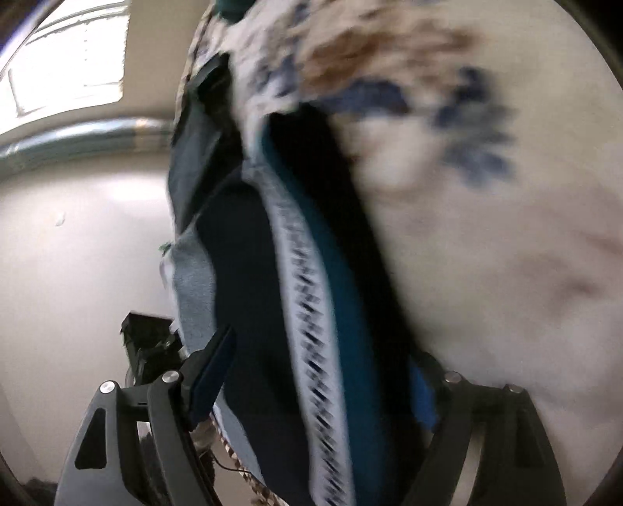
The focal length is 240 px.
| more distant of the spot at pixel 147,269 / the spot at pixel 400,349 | The spot at pixel 147,269. |
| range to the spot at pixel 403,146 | 8 cm. |
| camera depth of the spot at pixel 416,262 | 8 cm. |
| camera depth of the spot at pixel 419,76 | 7 cm. |
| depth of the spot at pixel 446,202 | 7 cm. |
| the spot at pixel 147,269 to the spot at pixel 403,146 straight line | 199 cm. |
